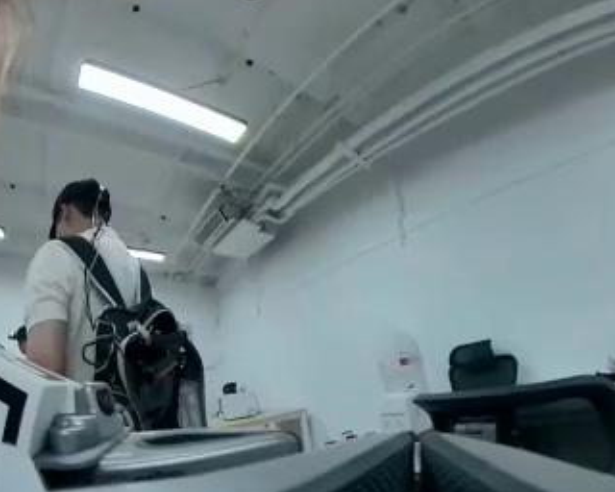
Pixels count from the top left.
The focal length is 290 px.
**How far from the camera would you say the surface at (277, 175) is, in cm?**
~329.0 centimeters

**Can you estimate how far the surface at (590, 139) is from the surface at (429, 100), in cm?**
~117.5 centimeters

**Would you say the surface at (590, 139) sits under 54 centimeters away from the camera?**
No

